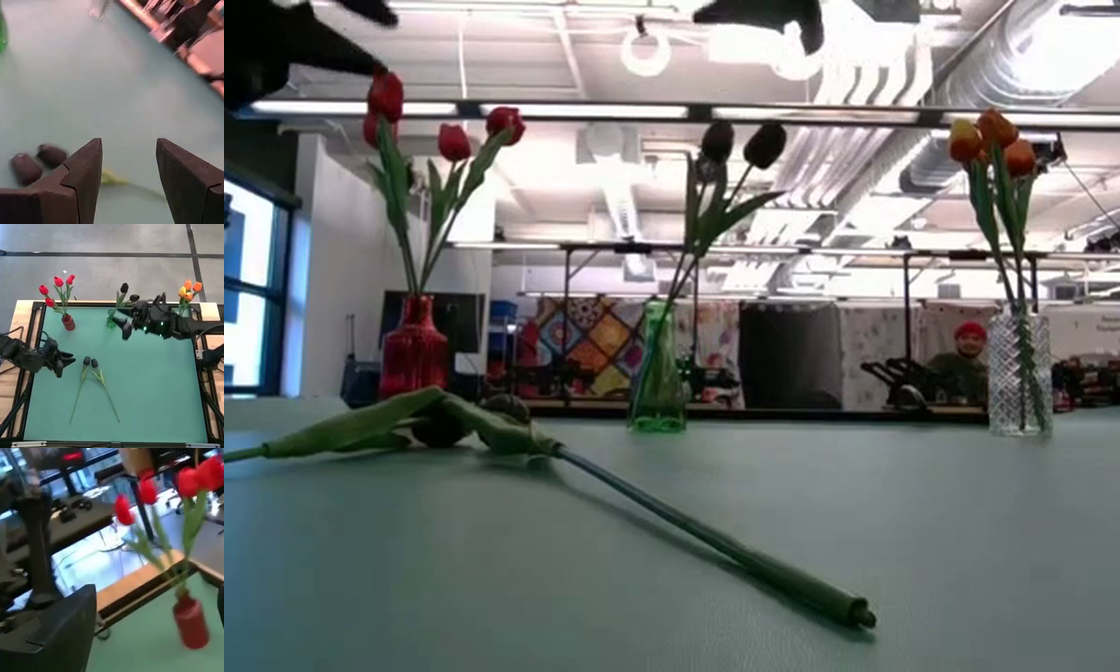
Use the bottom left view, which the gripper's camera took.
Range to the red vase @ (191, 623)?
18.2 in
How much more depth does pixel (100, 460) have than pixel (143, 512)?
35.6 in
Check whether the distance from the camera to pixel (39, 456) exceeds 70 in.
no
